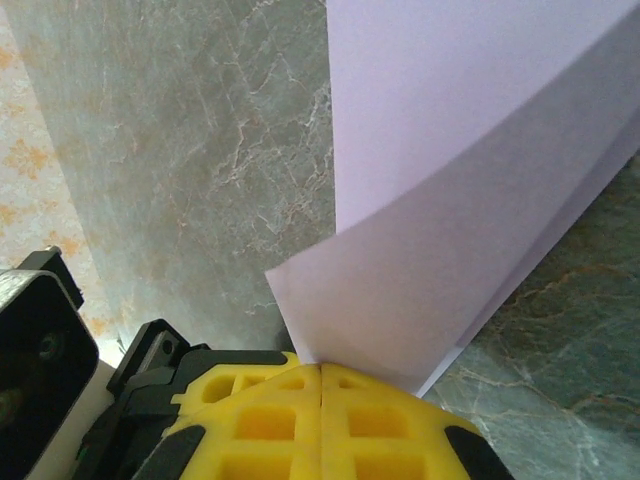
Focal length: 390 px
gripper to the paper seen at (487, 115): go left or go right?
Right.
In the wrist cam, what up/down offset separates the end effector's pointing axis from the paper seen at (487, 115)? Measure in centimetres. No need to be exact.
Up: 6 cm.
